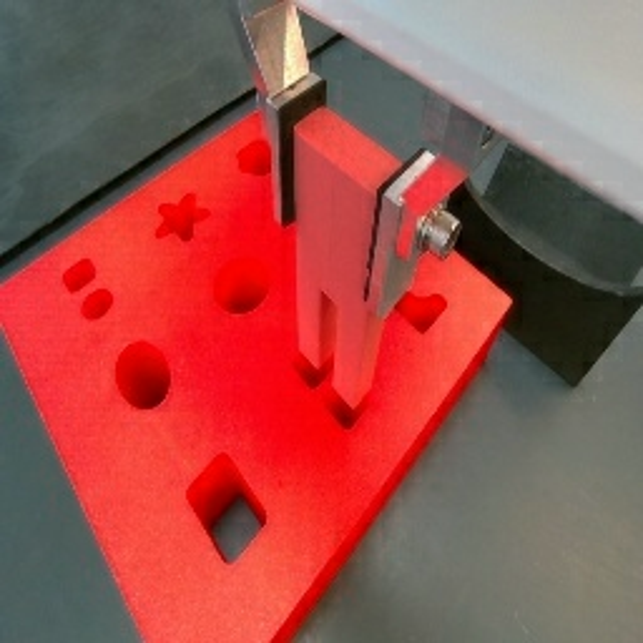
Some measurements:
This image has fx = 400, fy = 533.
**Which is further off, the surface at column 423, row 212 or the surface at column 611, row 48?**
surface at column 423, row 212

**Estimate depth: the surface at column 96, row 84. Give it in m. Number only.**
0.346

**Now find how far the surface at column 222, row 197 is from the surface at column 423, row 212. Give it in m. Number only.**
0.203

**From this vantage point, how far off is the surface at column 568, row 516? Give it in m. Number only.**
0.225

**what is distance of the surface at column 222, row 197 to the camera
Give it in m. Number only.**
0.277

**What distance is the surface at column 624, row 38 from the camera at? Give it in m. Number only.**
0.060

